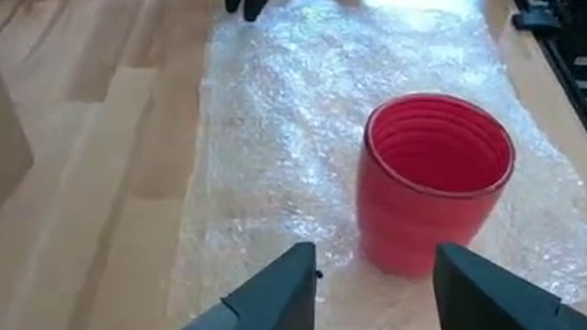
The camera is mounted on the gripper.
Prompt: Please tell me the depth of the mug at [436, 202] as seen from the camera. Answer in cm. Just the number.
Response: 26.0

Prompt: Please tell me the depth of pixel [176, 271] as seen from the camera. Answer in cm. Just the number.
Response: 33.6

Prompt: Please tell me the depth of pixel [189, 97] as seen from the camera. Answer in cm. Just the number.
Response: 46.0

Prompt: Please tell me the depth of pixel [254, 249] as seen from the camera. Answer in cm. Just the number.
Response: 34.9

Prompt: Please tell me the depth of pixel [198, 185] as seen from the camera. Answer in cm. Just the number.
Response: 38.8

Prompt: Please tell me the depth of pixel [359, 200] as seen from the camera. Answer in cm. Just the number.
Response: 31.6

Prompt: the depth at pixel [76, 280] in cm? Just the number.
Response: 33.0

